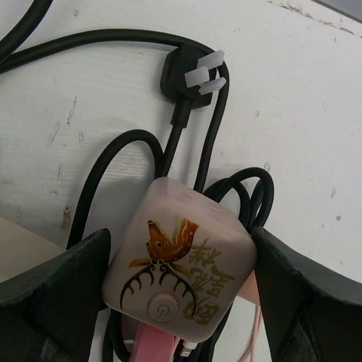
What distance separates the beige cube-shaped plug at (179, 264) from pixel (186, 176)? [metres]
about 0.10 m
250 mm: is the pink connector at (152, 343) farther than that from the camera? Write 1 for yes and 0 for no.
0
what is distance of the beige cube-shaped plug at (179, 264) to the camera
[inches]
about 5 in
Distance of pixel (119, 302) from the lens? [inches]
about 5 in
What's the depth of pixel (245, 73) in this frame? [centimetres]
about 24 cm
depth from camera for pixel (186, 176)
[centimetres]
about 22 cm
